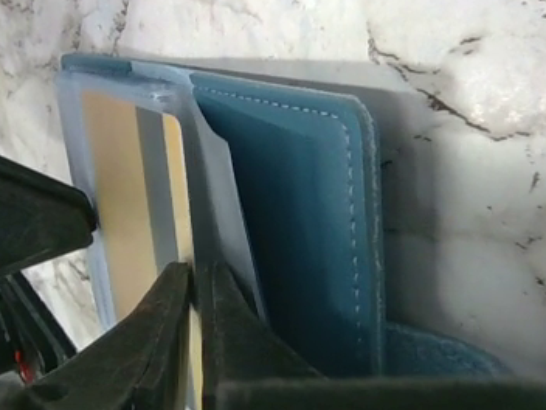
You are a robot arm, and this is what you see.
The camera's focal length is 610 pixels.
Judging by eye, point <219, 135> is 13 cm from the camera.
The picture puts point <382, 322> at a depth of 11 cm.
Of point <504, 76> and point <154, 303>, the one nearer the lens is point <504, 76>.
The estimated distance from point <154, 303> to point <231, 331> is 2 cm.
